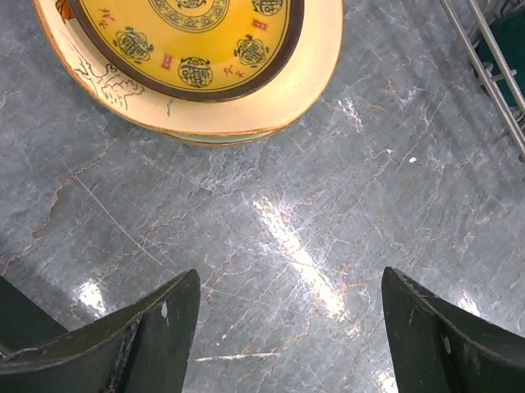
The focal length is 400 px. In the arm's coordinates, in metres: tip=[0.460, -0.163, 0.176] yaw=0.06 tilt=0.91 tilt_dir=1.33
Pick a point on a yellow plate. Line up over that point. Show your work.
Yellow plate: at (200, 43)
Going straight down, the gripper lands at: (217, 250)
Error right in the picture ~ -0.016 m
Error up in the picture ~ 0.141 m
Picture right, in the arm's axes = (cos(yaw), sin(yaw)) = (cos(0.06), sin(0.06)) = (0.998, 0.060)
Picture up, in the arm's axes = (-sin(yaw), cos(yaw)) = (-0.060, 0.998)
Move = error right * picture right + error up * picture up = -0.016 * (0.998, 0.060) + 0.141 * (-0.060, 0.998) = (-0.024, 0.140) m
Target = tip + move = (0.460, -0.163) + (-0.024, 0.140) = (0.436, -0.023) m
Length of the move = sqrt((-0.024)**2 + 0.140**2) = 0.142 m
Already lined up (within 0.02 m)? 0.142 >= 0.02, so no
